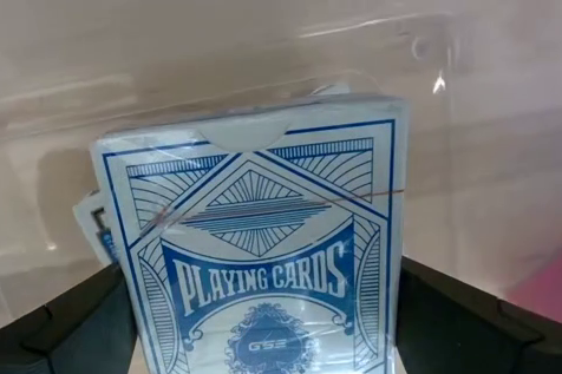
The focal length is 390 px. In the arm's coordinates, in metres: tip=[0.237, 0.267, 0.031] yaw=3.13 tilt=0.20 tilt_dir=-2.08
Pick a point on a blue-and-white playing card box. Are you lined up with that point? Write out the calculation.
Blue-and-white playing card box: pixel (255, 199)
Going straight down, the gripper lands at: (268, 274)
Offset right in the image ≈ -0.007 m
Offset up in the image ≈ 0.025 m
Image right, in the arm's axes = (cos(yaw), sin(yaw)) = (cos(3.13), sin(3.13)) = (-1.000, 0.012)
Image up, in the arm's axes = (-sin(yaw), cos(yaw)) = (-0.012, -1.000)
Move = offset right × image right + offset up × image up = -0.007 × (-1.000, 0.012) + 0.025 × (-0.012, -1.000) = (0.007, -0.025) m
Goal = tip + move = (0.237, 0.267) + (0.007, -0.025) = (0.244, 0.242) m
Distance to move = √(0.007² + (-0.025)²) = 0.026 m
Lined up (within 0.02 m)? 0.026 ≥ 0.02, so no
